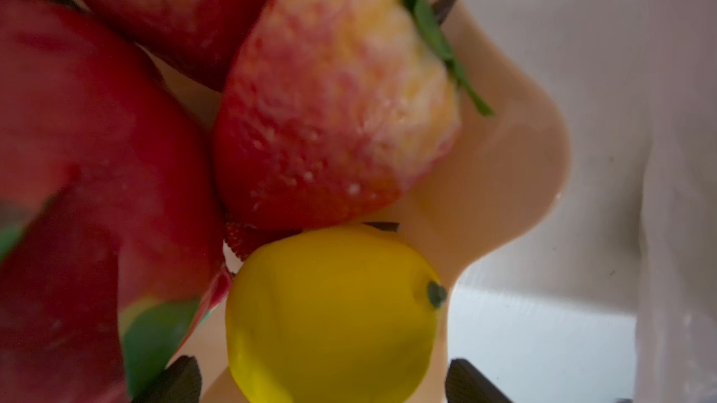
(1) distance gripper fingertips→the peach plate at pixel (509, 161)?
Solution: Around 0.084m, I'd say.
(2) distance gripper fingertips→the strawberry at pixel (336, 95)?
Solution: Around 0.082m, I'd say.
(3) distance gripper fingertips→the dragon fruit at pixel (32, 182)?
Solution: Around 0.089m, I'd say.
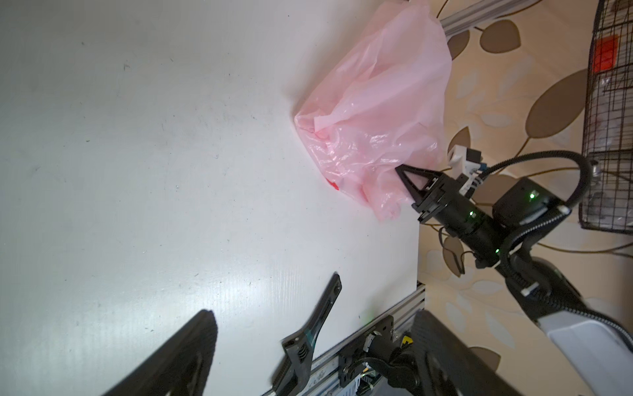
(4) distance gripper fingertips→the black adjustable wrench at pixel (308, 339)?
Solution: Around 0.315m, I'd say.
